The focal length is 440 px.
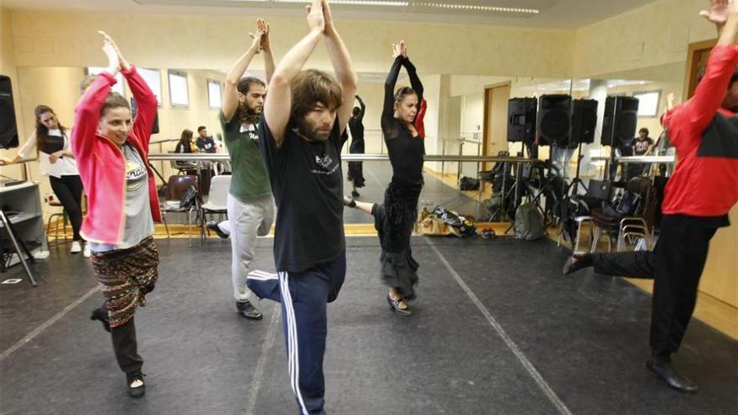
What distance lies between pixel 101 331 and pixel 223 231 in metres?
1.17

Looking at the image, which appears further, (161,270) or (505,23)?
(505,23)

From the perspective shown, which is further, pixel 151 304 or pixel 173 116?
pixel 173 116

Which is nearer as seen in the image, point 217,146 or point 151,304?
point 151,304

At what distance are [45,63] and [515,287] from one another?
19.8 feet

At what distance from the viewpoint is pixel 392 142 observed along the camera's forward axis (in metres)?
2.90

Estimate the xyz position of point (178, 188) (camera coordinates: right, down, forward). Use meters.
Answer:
(-2.23, -0.23, 5.21)

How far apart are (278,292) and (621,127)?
14.7ft

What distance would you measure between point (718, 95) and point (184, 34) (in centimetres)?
553

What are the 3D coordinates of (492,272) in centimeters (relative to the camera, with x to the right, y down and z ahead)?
(114, 60, 411)

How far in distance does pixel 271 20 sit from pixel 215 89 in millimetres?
1439

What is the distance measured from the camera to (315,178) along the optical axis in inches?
63.7

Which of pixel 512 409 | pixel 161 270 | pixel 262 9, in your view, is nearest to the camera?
pixel 512 409

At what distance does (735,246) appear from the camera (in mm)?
3385

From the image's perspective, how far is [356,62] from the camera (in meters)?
5.84

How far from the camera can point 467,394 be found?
7.45 feet

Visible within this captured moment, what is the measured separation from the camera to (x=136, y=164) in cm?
217

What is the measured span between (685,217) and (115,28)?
6.15 metres

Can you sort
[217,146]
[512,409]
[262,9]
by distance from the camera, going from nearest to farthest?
[512,409]
[262,9]
[217,146]

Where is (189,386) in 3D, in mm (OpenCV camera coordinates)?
(-934, 936, 2318)

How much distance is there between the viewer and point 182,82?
6340 mm

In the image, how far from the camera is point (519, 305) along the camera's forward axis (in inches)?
133

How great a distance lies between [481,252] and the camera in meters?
4.71
